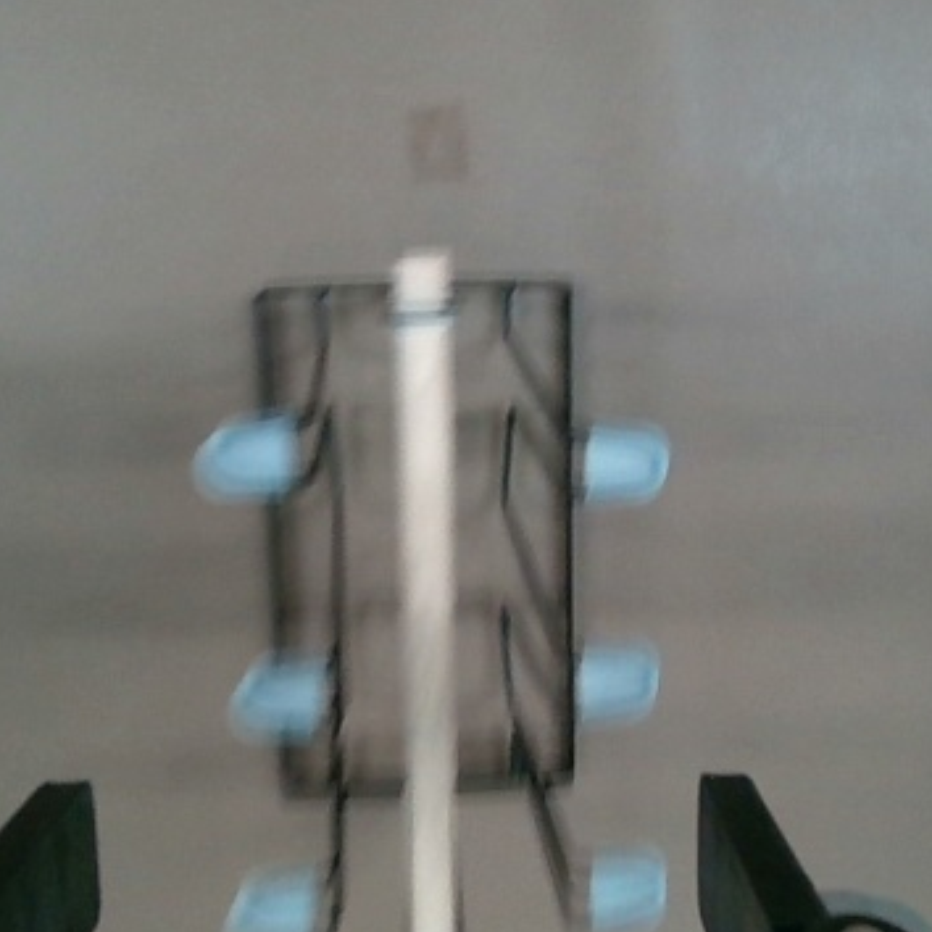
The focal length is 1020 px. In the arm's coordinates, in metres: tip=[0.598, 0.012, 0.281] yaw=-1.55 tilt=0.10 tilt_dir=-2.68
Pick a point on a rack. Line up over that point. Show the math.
Rack: at (417, 530)
Where the gripper would land: (409, 568)
Offset right in the picture ≈ 0.002 m
Offset up in the picture ≈ 0.011 m
Picture right, in the arm's axes = (cos(yaw), sin(yaw)) = (cos(-1.55), sin(-1.55)) = (0.021, -1.000)
Picture up, in the arm's axes = (-sin(yaw), cos(yaw)) = (1.000, 0.021)
Move = offset right × picture right + offset up × picture up = 0.002 × (0.021, -1.000) + 0.011 × (1.000, 0.021) = (0.011, -0.002) m
New position = tip + move = (0.598, 0.012) + (0.011, -0.002) = (0.609, 0.010) m
Distance to move = √(0.011² + (-0.002)²) = 0.011 m
Lined up before moving (within 0.02 m)? 0.011 < 0.02, so yes
